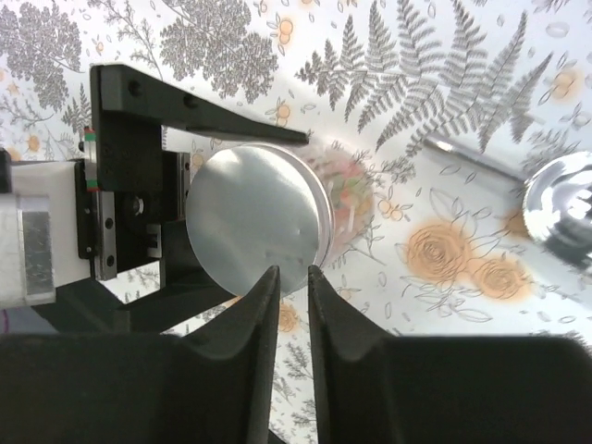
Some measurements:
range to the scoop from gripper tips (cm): 16
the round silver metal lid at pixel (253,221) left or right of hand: left
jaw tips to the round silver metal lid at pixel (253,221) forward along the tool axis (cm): 4
